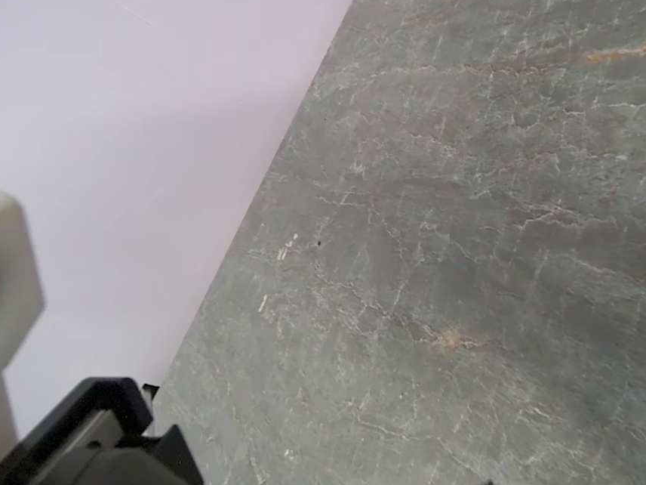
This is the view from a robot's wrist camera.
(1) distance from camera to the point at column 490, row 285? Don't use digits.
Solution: twenty-seven centimetres
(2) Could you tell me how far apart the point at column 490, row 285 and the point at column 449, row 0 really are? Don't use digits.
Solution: twenty-six centimetres
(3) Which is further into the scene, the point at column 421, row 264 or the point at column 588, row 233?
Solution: the point at column 421, row 264
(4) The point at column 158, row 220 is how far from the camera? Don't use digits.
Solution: sixty-six centimetres
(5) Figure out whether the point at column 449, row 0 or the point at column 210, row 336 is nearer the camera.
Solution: the point at column 449, row 0
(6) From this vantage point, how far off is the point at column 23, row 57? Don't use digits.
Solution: fifty-eight centimetres
